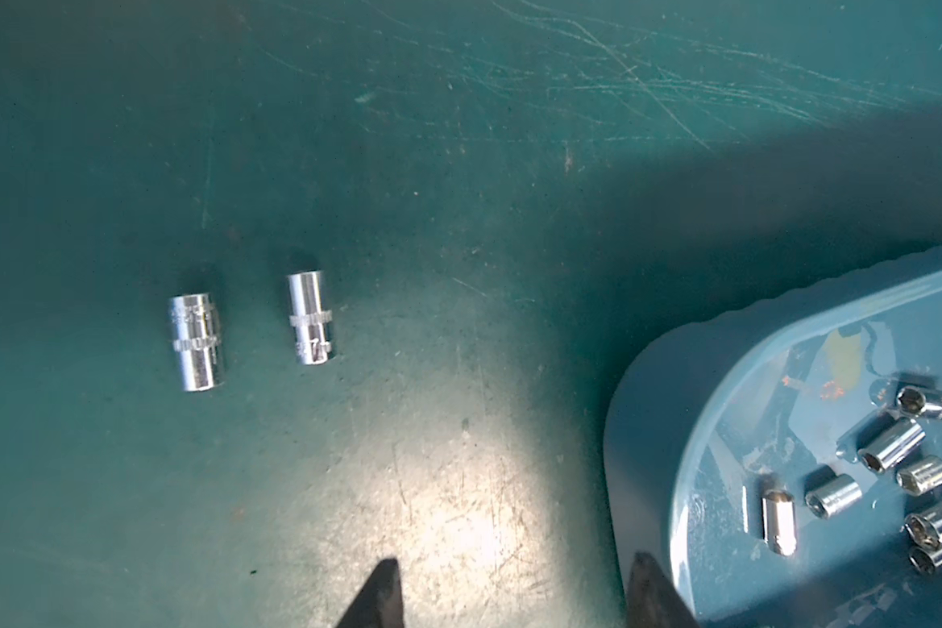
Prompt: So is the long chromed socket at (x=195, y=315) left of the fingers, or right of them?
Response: left

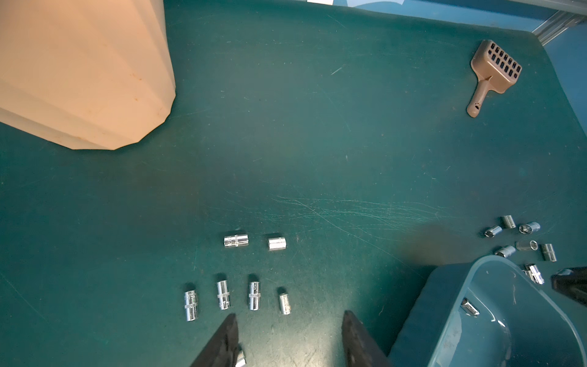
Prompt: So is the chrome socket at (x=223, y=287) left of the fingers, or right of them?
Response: left

